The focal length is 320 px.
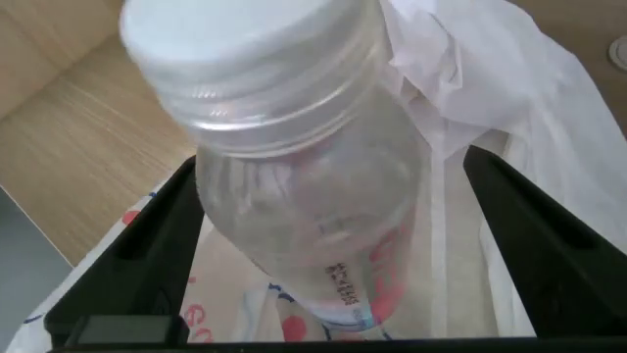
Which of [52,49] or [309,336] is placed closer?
[309,336]

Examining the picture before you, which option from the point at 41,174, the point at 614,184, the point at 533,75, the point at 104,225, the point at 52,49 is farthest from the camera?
the point at 52,49

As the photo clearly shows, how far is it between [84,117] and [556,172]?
44.8 cm

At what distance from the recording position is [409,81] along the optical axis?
0.828 ft

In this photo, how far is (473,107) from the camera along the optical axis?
23.4cm

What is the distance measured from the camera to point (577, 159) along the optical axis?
7.29 inches

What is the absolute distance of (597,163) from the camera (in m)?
0.18

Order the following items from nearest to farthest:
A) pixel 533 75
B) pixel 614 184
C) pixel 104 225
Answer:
1. pixel 614 184
2. pixel 533 75
3. pixel 104 225

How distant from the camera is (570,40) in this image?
28.8cm

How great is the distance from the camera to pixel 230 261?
0.582 feet

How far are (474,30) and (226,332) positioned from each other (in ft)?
0.76

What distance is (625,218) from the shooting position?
163mm

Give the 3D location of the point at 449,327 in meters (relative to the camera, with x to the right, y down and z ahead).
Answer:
(0.078, 0.086, 0.182)

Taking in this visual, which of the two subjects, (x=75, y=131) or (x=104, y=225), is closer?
(x=104, y=225)

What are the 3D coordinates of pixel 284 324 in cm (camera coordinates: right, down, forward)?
(-1.7, 9.0, 19.4)

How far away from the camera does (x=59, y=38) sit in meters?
0.41

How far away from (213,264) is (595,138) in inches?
8.85

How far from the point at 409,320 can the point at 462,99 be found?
0.16 metres

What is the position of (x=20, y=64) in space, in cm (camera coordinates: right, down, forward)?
(-36.2, -13.8, 39.2)

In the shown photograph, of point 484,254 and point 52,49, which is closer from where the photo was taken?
point 484,254

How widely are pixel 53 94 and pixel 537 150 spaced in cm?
52.5

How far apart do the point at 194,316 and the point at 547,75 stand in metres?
0.25

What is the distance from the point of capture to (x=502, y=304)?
17.6 centimetres
